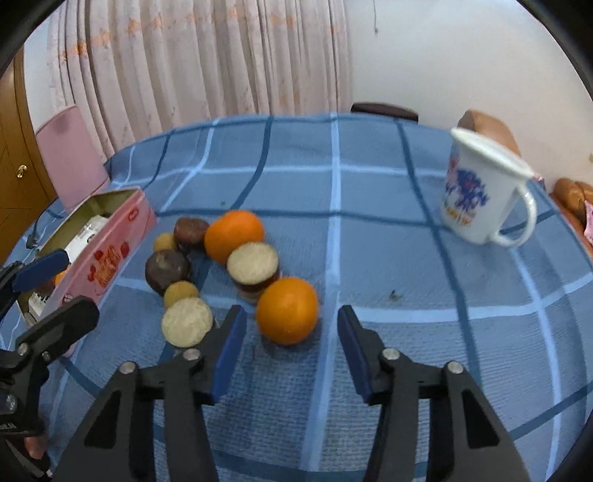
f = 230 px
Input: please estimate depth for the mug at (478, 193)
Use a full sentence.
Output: The distance between the lens and the mug at (478, 193) is 14.2 centimetres.
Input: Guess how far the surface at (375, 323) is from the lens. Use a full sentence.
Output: Seen from the camera, the surface at (375, 323) lies at a depth of 13.2 centimetres.
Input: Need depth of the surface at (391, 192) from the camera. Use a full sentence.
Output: In camera coordinates, the surface at (391, 192) has a depth of 23.5 centimetres.
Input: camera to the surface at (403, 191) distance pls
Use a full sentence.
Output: The range from the camera to the surface at (403, 191) is 23.8 centimetres.
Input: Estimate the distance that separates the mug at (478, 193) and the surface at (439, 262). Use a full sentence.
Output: The distance separating the mug at (478, 193) and the surface at (439, 262) is roughly 7.5 centimetres.
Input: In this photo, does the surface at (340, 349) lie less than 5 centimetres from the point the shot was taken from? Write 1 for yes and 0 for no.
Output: 0
